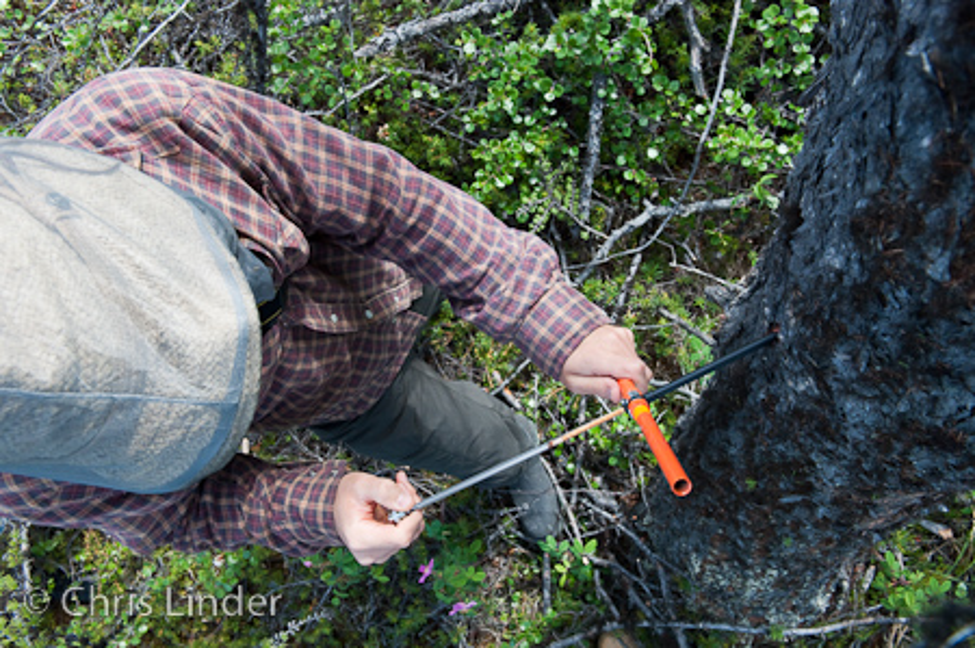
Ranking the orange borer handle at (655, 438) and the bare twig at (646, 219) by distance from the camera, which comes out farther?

The bare twig.

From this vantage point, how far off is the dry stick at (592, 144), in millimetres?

Roughly 1447 millimetres.

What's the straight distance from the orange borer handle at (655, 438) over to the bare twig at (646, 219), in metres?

Roughly 0.741 metres.

